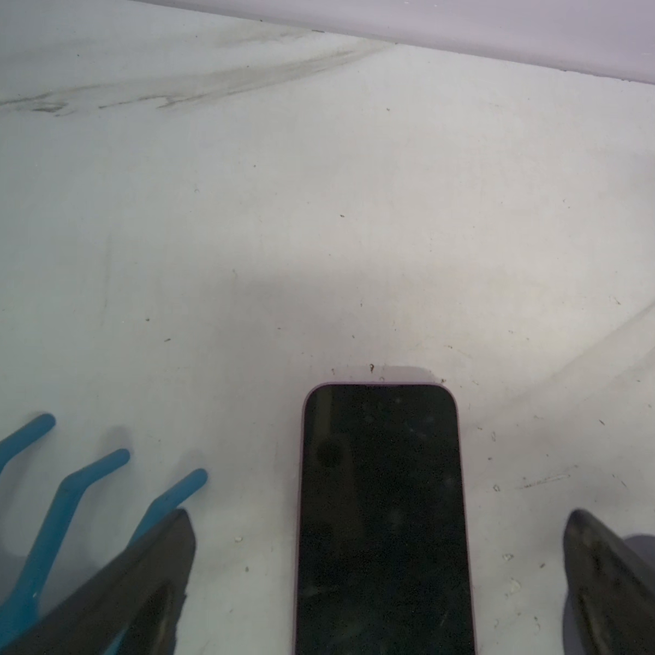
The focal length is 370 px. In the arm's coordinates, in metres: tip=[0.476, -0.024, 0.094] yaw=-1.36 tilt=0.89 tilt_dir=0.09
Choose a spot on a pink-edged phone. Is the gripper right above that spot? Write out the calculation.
Pink-edged phone: at (380, 567)
Spot straight below the gripper: (363, 516)
Offset right in the picture ≈ 0.008 m
Offset up in the picture ≈ -0.017 m
Picture right, in the arm's axes = (cos(yaw), sin(yaw)) = (cos(-1.36), sin(-1.36)) = (0.209, -0.978)
Picture up, in the arm's axes = (-sin(yaw), cos(yaw)) = (0.978, 0.209)
Move = offset right · picture right + offset up · picture up = 0.008 · (0.209, -0.978) + (-0.017) · (0.978, 0.209) = (-0.015, -0.011) m
Goal = tip + move = (0.476, -0.024) + (-0.015, -0.011) = (0.461, -0.035) m
Length of the move = √((-0.015)² + (-0.011)²) = 0.019 m
Lined up (within 0.02 m)? 0.019 < 0.02, so yes
